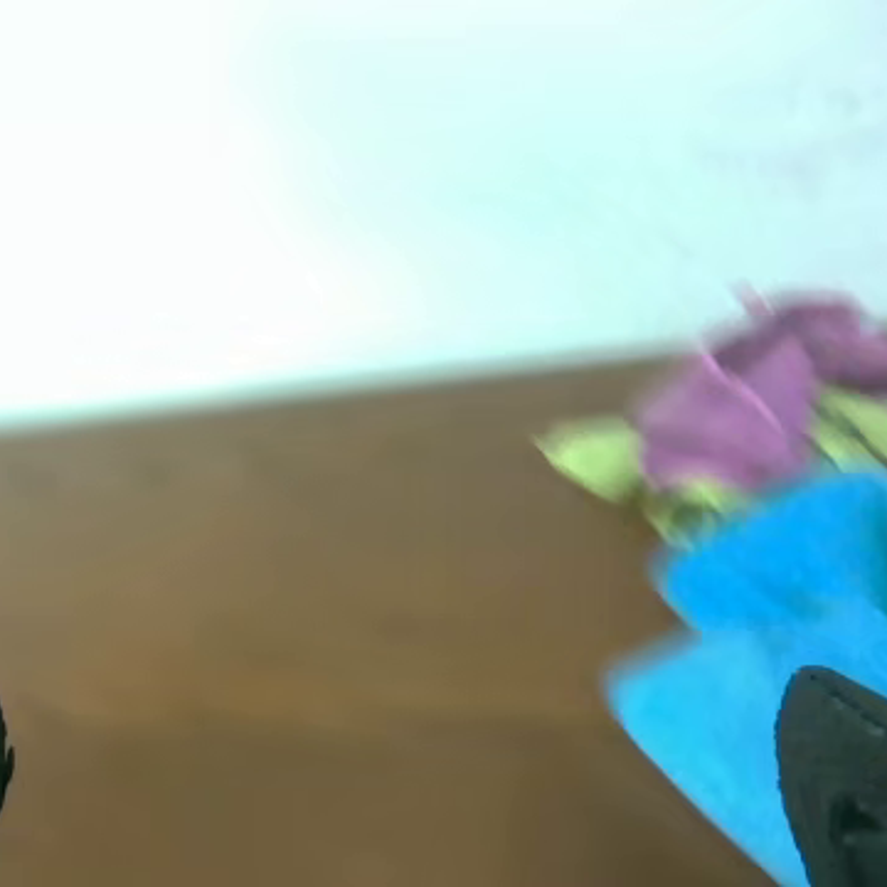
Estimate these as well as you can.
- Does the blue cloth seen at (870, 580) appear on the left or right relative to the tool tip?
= right
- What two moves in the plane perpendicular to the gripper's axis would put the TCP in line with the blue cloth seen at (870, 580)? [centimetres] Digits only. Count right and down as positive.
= (18.6, 10.3)
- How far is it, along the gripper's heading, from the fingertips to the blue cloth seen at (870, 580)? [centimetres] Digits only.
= 18.3
